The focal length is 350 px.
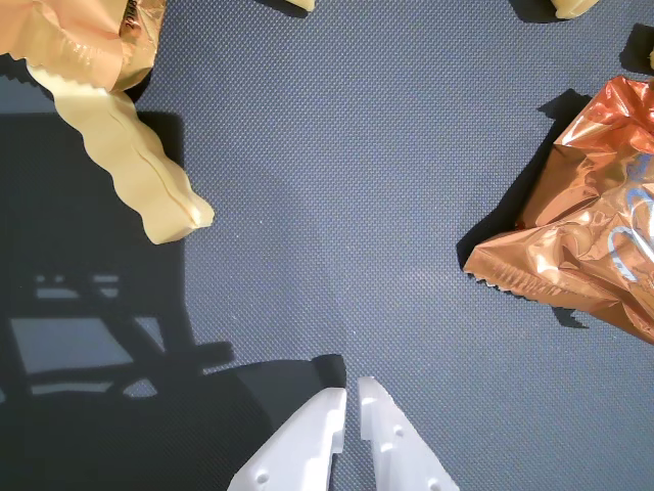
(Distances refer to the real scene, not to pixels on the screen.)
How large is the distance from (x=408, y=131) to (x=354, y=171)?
0.02 meters

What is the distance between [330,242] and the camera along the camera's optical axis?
130 mm

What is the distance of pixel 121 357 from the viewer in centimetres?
12.9

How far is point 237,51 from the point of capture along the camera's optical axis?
125mm

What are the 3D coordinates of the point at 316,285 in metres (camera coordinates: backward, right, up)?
(-0.131, 0.007, -0.006)

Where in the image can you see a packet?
[72,36]

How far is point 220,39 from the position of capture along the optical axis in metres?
0.12

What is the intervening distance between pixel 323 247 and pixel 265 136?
4.5 centimetres

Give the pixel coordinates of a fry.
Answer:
(132, 174)

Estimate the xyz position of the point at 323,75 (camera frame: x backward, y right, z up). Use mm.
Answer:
(-126, 9, 69)

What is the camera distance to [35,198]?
4.89 inches

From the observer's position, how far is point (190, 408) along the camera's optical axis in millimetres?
131

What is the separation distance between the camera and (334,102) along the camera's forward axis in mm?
127

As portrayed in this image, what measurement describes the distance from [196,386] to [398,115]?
0.12 meters

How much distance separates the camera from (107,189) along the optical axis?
0.12 m

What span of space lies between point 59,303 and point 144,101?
0.08 meters
